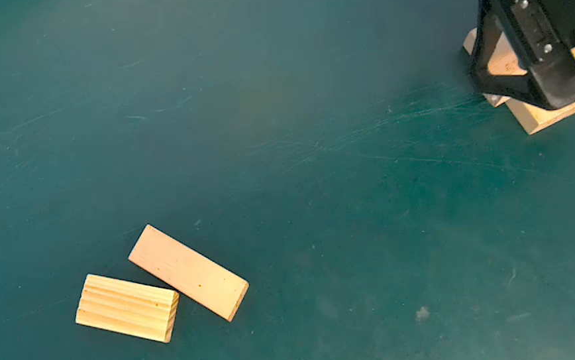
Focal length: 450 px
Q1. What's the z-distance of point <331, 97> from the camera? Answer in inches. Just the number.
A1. 12.9

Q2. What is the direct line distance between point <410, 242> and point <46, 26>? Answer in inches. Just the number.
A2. 12.9

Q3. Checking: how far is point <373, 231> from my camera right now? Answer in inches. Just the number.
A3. 11.6

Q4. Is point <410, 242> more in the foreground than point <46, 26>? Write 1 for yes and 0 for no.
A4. 1

